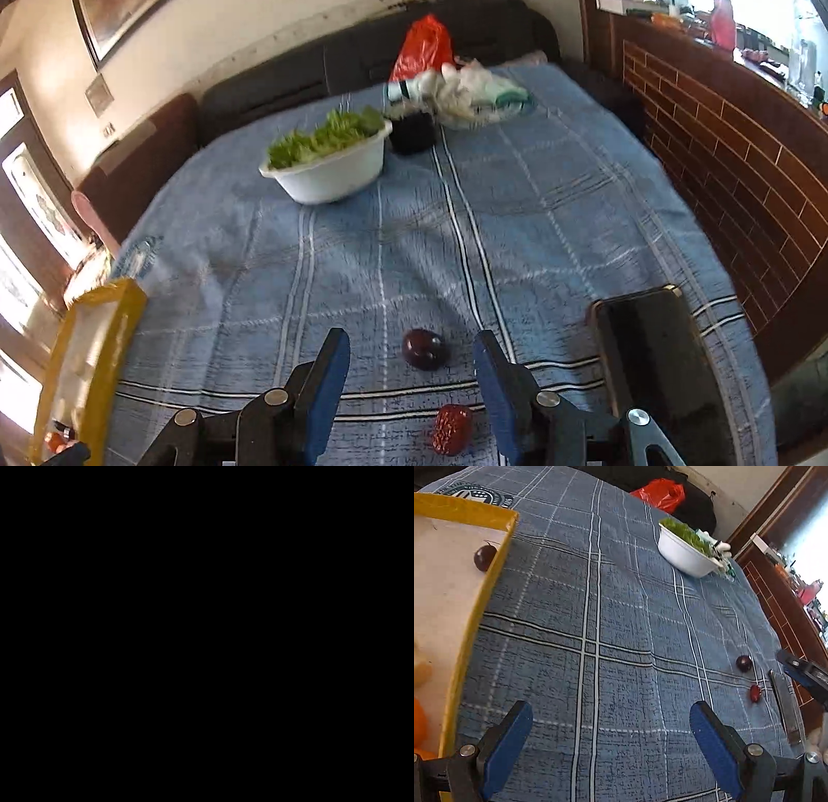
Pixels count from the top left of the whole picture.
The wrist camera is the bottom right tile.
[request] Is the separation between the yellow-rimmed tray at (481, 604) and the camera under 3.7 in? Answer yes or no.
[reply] No.
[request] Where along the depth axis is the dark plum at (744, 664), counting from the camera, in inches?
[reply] About 12.8 in.
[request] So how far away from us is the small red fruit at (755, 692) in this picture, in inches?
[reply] About 11.8 in.
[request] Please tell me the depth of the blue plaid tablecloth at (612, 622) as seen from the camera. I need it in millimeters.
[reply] About 255 mm.
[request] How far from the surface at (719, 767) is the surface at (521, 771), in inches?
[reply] About 5.0 in.
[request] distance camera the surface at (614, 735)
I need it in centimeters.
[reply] About 17.5 cm.
